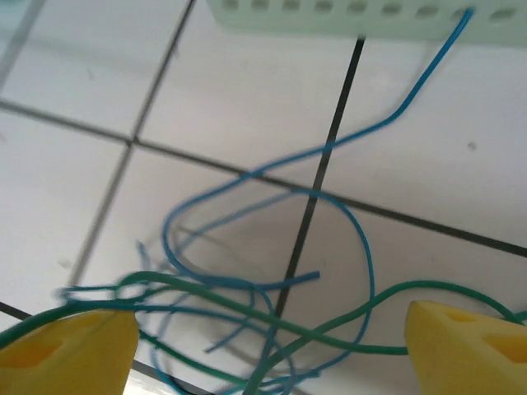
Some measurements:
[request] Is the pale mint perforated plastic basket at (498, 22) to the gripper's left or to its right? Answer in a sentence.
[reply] In the photo, the pale mint perforated plastic basket at (498, 22) is found to the right of the gripper.
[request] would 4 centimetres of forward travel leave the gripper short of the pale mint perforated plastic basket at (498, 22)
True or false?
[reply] True
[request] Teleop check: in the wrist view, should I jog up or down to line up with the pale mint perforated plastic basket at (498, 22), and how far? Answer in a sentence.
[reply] Measured in the wrist cam image, the pale mint perforated plastic basket at (498, 22)'s vertical distance from the end effector's aim line is 7.9 centimetres up.
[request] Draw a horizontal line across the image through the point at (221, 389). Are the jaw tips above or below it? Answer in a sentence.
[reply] In the image, the jaw tips are above the point at (221, 389).
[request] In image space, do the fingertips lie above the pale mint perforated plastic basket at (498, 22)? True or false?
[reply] False.
